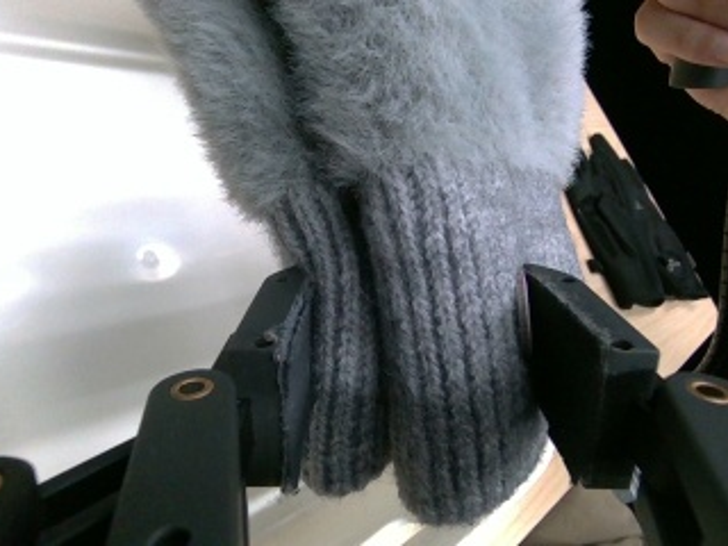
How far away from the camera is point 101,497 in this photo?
62mm

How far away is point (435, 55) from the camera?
85 mm

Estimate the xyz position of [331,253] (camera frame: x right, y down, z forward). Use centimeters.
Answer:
(-0.6, -0.4, 9.3)

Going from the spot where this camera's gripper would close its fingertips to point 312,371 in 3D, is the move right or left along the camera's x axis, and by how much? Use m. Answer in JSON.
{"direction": "left", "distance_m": 0.022}

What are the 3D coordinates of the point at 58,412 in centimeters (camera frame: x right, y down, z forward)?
(-11.1, 5.1, 18.1)

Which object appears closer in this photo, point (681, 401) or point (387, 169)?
point (681, 401)

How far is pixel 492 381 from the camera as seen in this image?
85 mm

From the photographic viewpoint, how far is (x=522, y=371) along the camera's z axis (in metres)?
0.088

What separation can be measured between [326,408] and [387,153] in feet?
0.153

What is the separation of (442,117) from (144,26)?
0.244 metres

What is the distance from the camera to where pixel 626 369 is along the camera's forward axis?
68 mm

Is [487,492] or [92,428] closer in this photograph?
[487,492]

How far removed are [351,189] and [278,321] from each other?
29 mm

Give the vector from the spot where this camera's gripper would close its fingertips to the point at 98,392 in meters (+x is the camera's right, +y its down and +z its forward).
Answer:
(-0.114, 0.038, 0.078)

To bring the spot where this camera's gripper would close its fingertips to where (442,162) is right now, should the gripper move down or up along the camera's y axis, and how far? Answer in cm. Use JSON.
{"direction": "up", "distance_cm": 2.7}

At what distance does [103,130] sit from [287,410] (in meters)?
0.211

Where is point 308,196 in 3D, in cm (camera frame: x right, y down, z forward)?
(-1.0, -1.4, 9.3)

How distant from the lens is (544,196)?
4.03 inches

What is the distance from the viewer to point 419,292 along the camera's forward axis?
85mm

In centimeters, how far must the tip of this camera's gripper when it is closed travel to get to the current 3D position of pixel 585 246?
40.8

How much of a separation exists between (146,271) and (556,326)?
189 mm

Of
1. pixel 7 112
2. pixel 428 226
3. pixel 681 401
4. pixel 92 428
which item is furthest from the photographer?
pixel 7 112

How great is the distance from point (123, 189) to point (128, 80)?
6.4 centimetres

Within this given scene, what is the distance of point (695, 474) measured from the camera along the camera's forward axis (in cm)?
5.4

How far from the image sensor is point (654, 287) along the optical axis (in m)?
0.481

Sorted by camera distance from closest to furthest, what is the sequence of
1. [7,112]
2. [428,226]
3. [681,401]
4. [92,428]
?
[681,401] < [428,226] < [92,428] < [7,112]

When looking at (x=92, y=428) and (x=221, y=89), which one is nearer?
(x=221, y=89)
